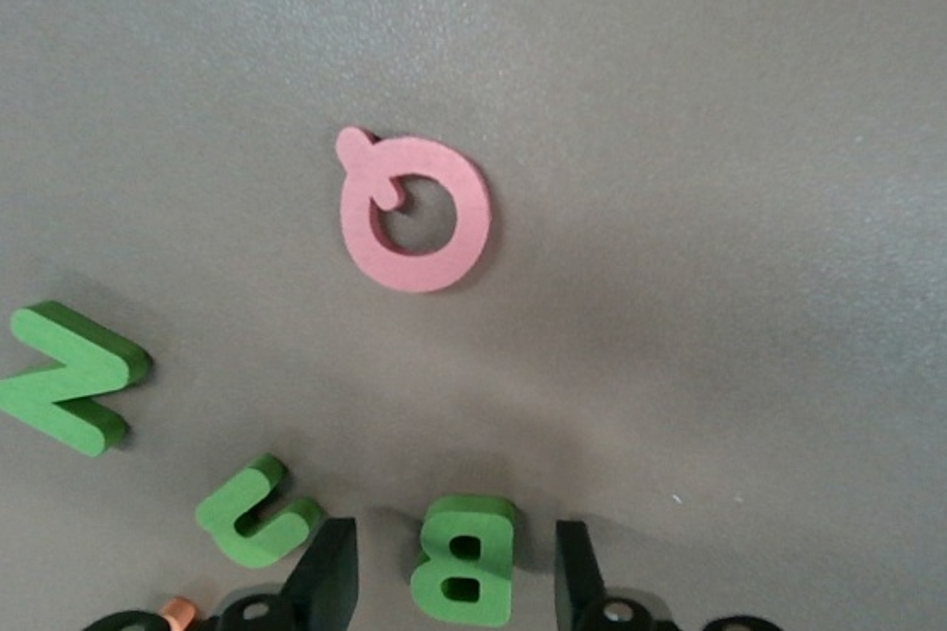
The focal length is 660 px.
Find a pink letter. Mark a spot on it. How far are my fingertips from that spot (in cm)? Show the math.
Where the fingertips would meet: at (452, 578), depth ≈ 16.4 cm
Pink letter: at (374, 161), depth ≈ 13.7 cm
Ahead = object depth - fingertip depth = 13.7 - 16.4 = -2.7 cm
Right of the fingertips ≈ -1.5 cm
Down from the fingertips ≈ -9.7 cm
Straight-line distance = √(ahead² + right² + down²) = √((-2.7)² + (-1.5)² + (-9.7)²) = 10.2 cm
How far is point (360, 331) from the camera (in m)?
0.155
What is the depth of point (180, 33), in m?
0.142
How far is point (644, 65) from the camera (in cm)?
13.4
